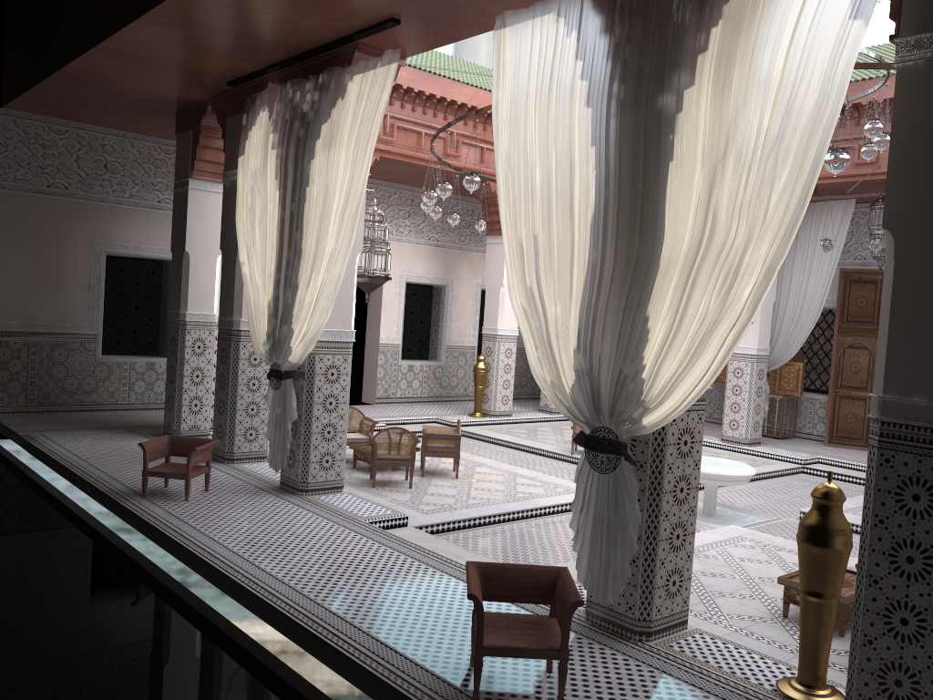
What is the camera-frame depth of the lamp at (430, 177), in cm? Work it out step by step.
Opposite edges: (434, 153), (424, 211)
Physical span across the view ≈ 30.0 cm
Apparent span = √((434 - 424)² + (211 - 153)²) = 59 px
Focal length ≈ 810 px
Depth = focal length · physical span / apparent span = 810 · 30.0 / 59 = 411.9 cm
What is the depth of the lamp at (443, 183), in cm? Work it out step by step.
Opposite edges: (446, 131), (446, 199)
Physical span across the view ≈ 32.7 cm
Apparent span = 199 - 131 = 68 px
Depth = focal length · physical span / apparent span = 810 · 32.7 / 68 = 389.5 cm
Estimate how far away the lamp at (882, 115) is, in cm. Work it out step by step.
Opposite edges: (887, 79), (883, 151)
Physical span across the view ≈ 33.8 cm
Apparent span = √((887 - 883)² + (151 - 79)²) = 72 px
Depth = focal length · physical span / apparent span = 810 · 33.8 / 72 = 380.2 cm
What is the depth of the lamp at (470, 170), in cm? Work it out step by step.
Opposite edges: (475, 111), (475, 191)
Physical span across the view ≈ 35.2 cm
Apparent span = 191 - 111 = 80 px
Depth = focal length · physical span / apparent span = 810 · 35.2 / 80 = 356.4 cm
